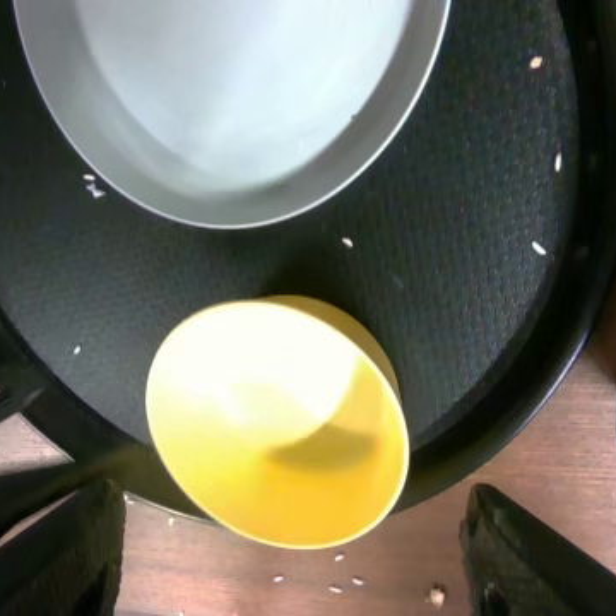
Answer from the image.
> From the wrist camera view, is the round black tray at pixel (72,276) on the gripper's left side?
yes
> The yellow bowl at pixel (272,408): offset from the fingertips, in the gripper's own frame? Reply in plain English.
In the gripper's frame, the offset from the fingertips to the yellow bowl at pixel (272,408) is 1.0 centimetres left, 9.6 centimetres down and 16.8 centimetres forward.
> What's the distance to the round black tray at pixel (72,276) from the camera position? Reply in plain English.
Around 31.1 centimetres.
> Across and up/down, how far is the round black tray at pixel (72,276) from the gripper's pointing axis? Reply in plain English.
To line the gripper up with the round black tray at pixel (72,276) in its own frame, it should move 12.3 centimetres left and 4.3 centimetres down.
